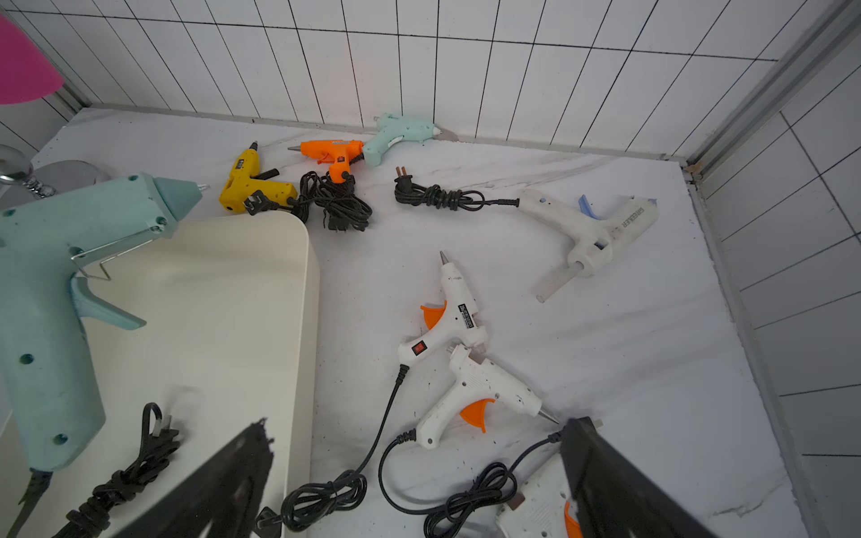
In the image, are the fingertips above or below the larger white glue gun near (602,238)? Below
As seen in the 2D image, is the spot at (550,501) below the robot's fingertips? Yes
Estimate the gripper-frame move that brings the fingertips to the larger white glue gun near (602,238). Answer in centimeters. 23.4 centimeters right, then 5.3 centimeters down, then 30.6 centimeters forward
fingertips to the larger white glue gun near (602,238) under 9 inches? No
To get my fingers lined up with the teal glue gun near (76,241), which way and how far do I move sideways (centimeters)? 22.8 centimeters left
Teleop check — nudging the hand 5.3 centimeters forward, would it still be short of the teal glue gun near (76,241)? Yes
